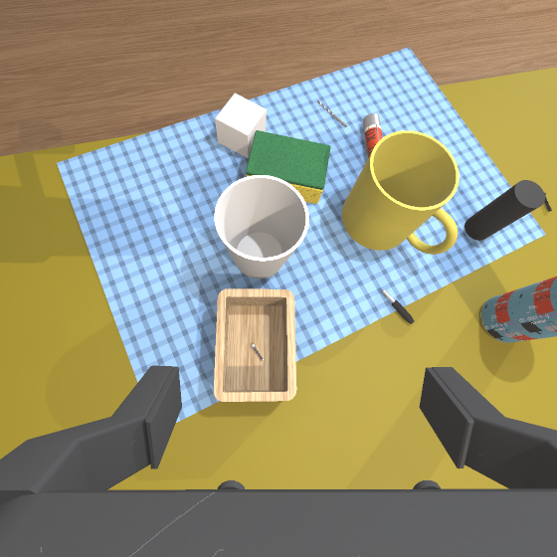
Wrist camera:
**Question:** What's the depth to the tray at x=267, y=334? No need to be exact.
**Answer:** Estimated at 36 cm.

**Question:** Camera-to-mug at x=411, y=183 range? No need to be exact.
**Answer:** Looks like 39 cm.

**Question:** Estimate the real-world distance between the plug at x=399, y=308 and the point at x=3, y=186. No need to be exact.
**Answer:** Just about 47 cm.

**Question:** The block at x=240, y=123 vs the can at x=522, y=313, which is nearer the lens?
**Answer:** The can is the nearer one.

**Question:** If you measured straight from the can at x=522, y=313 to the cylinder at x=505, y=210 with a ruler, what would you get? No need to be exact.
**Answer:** Best guess: 11 cm.

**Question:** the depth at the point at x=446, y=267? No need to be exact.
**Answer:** Roughly 40 cm.

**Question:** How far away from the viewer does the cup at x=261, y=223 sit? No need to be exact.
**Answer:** The cup at x=261, y=223 sits about 37 cm away.

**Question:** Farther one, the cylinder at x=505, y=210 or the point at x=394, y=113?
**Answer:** The point at x=394, y=113 is the farther one.

